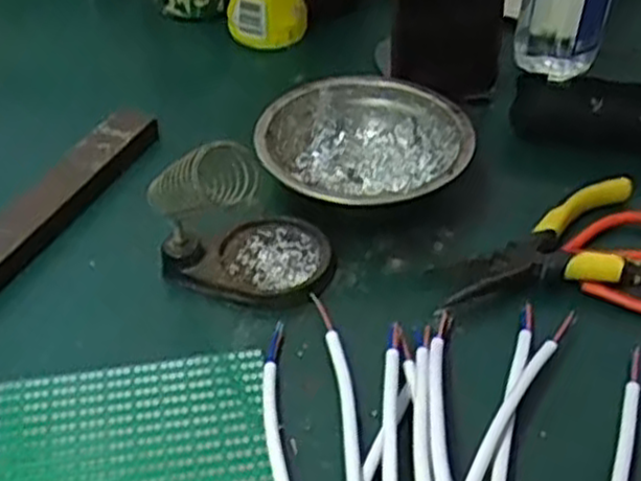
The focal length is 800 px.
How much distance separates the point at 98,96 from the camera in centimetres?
76.3

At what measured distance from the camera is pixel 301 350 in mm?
410

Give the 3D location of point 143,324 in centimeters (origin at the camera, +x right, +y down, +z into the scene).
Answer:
(-9.4, 4.5, 42.4)

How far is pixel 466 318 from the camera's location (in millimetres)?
423

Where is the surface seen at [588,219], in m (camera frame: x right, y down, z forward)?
(0.160, -0.013, 0.489)

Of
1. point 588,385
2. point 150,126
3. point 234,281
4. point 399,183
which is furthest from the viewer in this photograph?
point 150,126

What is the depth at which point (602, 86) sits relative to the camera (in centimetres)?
52.6

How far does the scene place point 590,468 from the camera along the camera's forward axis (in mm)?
364

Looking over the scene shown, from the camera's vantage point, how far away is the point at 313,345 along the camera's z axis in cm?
40.9

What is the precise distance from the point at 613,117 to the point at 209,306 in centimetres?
28.8

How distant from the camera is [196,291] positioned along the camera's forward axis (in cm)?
43.9

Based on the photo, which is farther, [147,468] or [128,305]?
[128,305]

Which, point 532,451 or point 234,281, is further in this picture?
point 234,281

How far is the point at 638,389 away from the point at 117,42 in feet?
1.877

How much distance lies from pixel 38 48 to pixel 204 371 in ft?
1.520

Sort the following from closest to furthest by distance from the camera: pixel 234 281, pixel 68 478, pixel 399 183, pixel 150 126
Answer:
pixel 68 478 → pixel 234 281 → pixel 399 183 → pixel 150 126

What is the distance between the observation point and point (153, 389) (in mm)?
383

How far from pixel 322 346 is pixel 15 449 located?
6.02 inches

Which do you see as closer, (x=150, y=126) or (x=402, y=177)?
(x=402, y=177)

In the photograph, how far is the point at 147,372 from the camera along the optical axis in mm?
390

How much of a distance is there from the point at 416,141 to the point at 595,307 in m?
0.153

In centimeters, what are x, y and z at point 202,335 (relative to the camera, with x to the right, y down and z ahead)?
(-6.2, 4.9, 41.5)

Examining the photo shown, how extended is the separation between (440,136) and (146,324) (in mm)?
212
